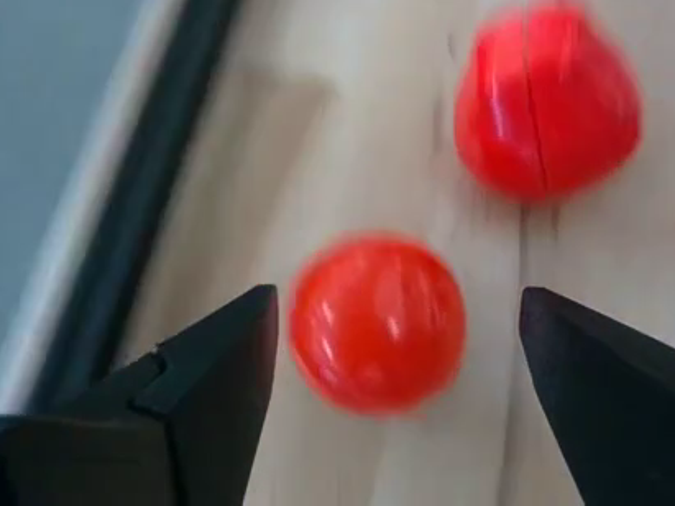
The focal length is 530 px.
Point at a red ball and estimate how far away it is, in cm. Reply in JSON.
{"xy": [378, 308], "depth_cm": 14.7}
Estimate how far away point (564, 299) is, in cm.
9.7
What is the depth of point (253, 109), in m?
0.213
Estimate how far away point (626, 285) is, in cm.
18.3
